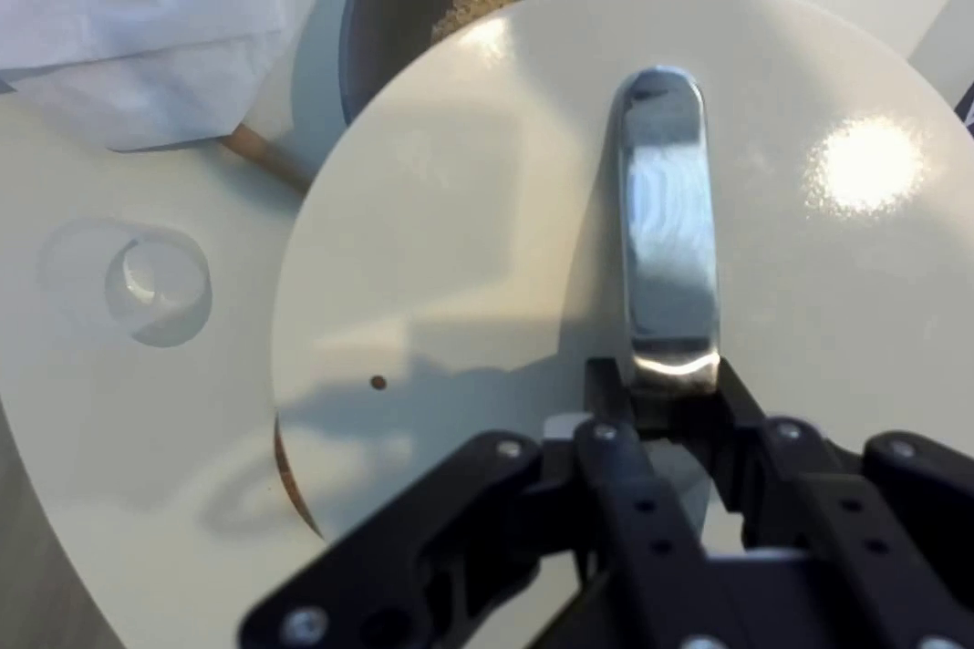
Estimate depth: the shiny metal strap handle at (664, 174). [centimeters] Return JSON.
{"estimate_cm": 15.8}

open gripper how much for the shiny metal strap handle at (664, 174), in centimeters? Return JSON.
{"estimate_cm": 2.1}

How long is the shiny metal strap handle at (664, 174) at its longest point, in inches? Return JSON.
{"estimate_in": 3.2}

